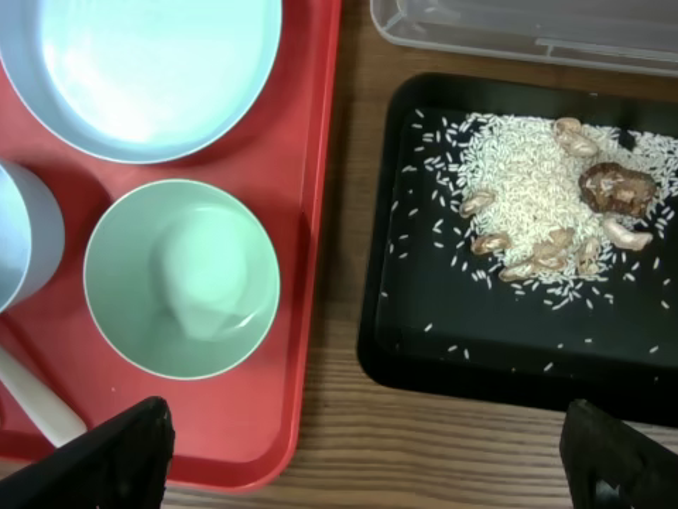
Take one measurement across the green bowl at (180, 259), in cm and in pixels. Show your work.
True size ~ 11.9 cm
Edge pixels: (181, 180), (181, 378)
Size in the image = 378 - 180 = 198 px
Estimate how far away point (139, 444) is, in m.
0.081
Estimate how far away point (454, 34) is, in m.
0.289
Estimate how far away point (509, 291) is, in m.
0.303
